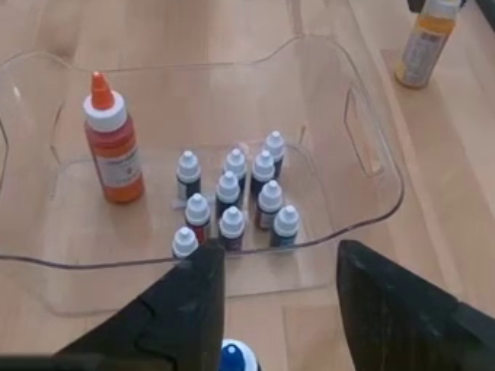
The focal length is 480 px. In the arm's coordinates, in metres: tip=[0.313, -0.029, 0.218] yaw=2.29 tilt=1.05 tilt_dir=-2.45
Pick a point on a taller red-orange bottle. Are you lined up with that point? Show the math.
Taller red-orange bottle: at (112, 140)
Spot straight below the gripper: below the picture
Error right in the picture ≈ -0.089 m
Error up in the picture ≈ 0.185 m
Picture right, in the arm's axes = (cos(yaw), sin(yaw)) = (cos(2.29), sin(2.29)) = (-0.659, 0.752)
Picture up, in the arm's axes = (-sin(yaw), cos(yaw)) = (-0.752, -0.659)
Move = error right × picture right + error up × picture up = -0.089 × (-0.659, 0.752) + 0.185 × (-0.752, -0.659) = (-0.080, -0.189) m
Target = tip + move = (0.313, -0.029) + (-0.080, -0.189) = (0.233, -0.218) m
Length of the move = √((-0.080)² + (-0.189)²) = 0.205 m
Lined up (within 0.02 m)? 0.205 ≥ 0.02, so no
